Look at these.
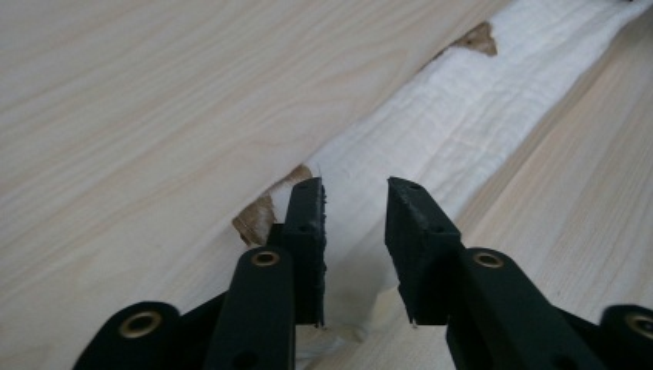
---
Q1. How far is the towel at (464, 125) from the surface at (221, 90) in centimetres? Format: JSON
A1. {"value_cm": 14}

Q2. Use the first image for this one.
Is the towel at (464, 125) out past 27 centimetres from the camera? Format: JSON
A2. {"value": false}

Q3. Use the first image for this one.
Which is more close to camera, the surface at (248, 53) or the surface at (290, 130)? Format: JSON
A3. {"value": "surface at (290, 130)"}

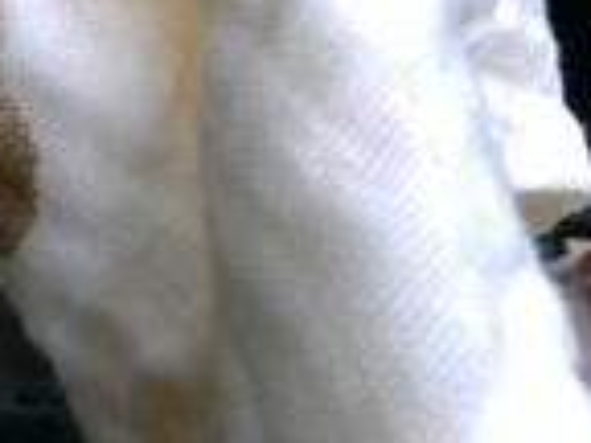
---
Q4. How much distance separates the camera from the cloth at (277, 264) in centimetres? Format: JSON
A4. {"value_cm": 6}

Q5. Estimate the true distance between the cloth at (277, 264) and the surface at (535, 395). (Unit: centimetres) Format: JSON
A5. {"value_cm": 2}

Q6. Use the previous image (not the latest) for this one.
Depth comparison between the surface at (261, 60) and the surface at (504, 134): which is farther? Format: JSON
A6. {"value": "surface at (261, 60)"}

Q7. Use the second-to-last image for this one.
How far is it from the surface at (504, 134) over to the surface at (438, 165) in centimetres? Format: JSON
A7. {"value_cm": 4}

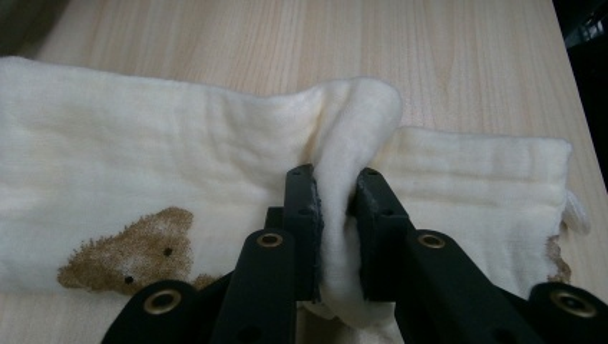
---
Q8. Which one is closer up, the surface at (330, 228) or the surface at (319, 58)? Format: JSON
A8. {"value": "surface at (330, 228)"}

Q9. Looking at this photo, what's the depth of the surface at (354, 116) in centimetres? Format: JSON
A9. {"value_cm": 11}

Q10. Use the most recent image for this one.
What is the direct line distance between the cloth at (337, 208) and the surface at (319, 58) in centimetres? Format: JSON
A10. {"value_cm": 8}

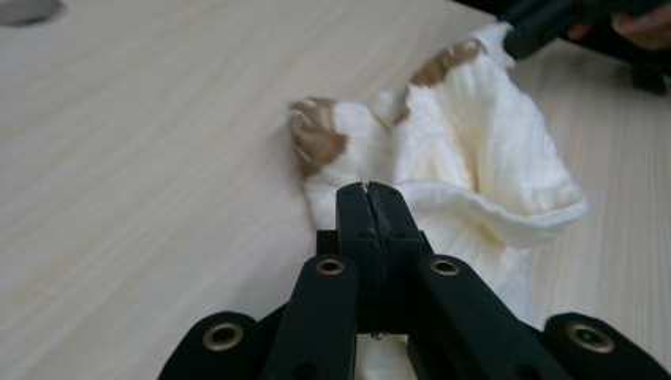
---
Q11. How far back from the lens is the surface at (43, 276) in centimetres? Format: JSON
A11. {"value_cm": 14}

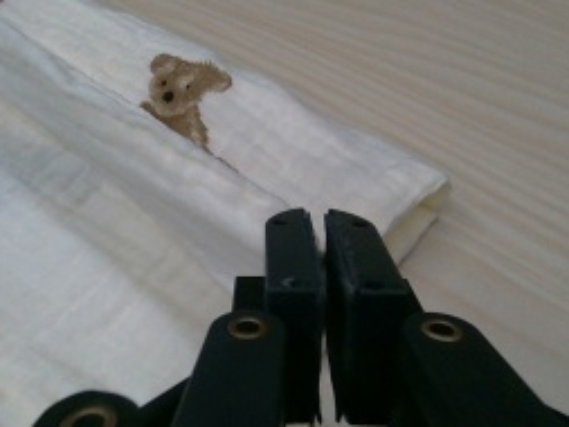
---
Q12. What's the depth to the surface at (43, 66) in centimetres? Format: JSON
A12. {"value_cm": 17}

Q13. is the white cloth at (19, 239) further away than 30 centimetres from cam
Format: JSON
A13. {"value": false}

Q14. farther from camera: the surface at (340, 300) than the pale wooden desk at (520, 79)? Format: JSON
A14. {"value": false}

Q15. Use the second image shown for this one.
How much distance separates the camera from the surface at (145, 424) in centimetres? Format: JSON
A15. {"value_cm": 8}

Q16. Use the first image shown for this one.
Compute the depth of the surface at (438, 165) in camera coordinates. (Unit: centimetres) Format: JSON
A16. {"value_cm": 17}

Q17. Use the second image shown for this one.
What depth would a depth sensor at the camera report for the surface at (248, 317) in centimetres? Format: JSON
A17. {"value_cm": 7}

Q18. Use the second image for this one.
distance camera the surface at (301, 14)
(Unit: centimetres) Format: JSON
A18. {"value_cm": 6}

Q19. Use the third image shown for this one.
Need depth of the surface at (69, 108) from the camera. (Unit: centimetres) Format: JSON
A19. {"value_cm": 10}

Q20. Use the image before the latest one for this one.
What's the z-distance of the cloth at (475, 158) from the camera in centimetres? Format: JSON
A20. {"value_cm": 15}

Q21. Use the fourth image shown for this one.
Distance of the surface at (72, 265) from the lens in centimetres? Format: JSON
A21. {"value_cm": 14}

